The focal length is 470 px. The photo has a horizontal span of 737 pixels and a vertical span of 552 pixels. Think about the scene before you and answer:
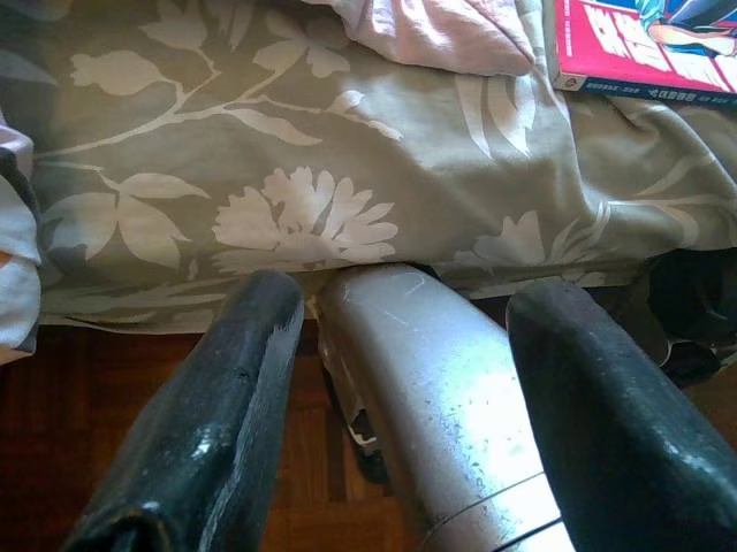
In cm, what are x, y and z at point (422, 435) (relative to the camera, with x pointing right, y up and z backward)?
(1.8, -5.6, -16.5)

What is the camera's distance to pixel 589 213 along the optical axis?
286mm

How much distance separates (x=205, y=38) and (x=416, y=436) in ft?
0.715

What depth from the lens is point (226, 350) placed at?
0.222 feet

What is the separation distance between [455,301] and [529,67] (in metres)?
0.138

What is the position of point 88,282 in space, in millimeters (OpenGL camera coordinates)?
(-166, -3, -269)

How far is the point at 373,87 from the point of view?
0.252 metres

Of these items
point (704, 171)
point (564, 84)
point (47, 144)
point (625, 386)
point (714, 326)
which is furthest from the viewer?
point (714, 326)

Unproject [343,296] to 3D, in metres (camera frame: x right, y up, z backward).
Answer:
(-0.017, -0.011, -0.281)

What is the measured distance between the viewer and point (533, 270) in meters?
0.342

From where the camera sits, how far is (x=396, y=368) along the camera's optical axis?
0.658 feet

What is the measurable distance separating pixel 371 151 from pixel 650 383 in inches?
8.40

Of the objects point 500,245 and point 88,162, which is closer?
point 88,162

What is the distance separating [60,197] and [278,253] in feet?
0.372

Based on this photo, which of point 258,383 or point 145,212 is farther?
point 145,212

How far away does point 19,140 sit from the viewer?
0.654ft

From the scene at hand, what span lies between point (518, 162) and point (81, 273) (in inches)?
10.05

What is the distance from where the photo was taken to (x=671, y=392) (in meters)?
0.063

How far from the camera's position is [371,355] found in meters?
0.222

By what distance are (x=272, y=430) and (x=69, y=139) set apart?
0.735 feet

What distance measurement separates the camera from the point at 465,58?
25.2 cm

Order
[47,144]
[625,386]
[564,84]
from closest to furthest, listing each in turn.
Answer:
[625,386]
[47,144]
[564,84]
